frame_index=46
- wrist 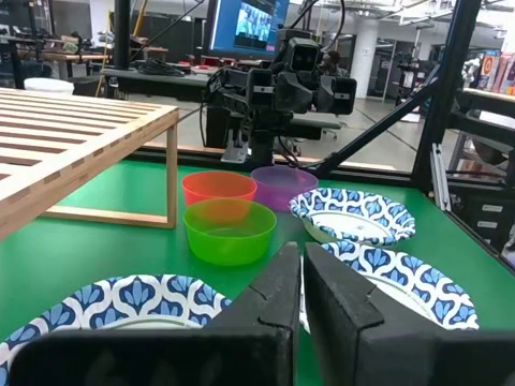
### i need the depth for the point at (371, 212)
About 56.1 cm

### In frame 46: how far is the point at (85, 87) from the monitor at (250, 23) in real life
About 331.8 cm

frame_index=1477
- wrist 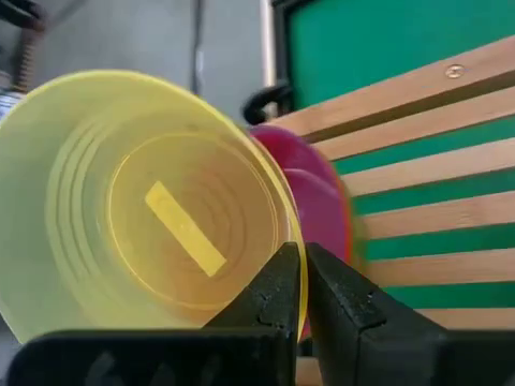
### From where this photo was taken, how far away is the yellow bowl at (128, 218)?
About 15.5 cm

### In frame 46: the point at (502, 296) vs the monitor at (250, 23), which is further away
The monitor at (250, 23)

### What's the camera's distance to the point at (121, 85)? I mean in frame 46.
About 114.6 cm

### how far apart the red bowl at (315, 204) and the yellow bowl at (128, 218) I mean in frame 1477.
About 8.5 cm

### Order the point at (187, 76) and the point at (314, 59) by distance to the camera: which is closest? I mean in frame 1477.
The point at (314, 59)

